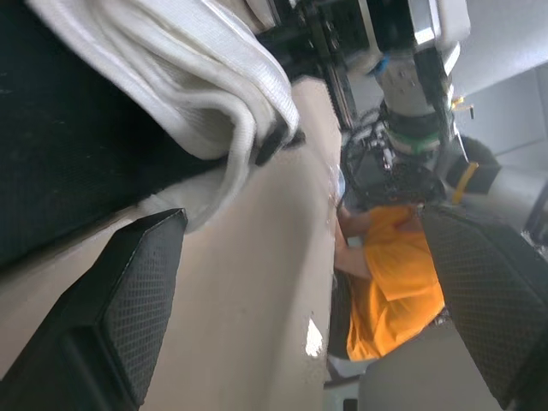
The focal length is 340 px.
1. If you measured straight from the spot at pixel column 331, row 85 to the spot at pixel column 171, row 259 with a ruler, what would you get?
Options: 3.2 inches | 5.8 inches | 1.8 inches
5.8 inches
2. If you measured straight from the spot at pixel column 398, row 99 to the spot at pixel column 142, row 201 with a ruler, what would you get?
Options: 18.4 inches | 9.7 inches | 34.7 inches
9.7 inches
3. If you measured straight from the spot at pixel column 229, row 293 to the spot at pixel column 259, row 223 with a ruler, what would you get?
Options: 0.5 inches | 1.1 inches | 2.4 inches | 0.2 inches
2.4 inches
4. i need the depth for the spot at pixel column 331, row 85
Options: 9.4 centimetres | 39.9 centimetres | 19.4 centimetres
19.4 centimetres
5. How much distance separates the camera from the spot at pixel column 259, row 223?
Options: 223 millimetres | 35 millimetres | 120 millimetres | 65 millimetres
223 millimetres
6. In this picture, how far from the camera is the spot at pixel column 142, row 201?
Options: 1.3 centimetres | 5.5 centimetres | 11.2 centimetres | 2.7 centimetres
11.2 centimetres
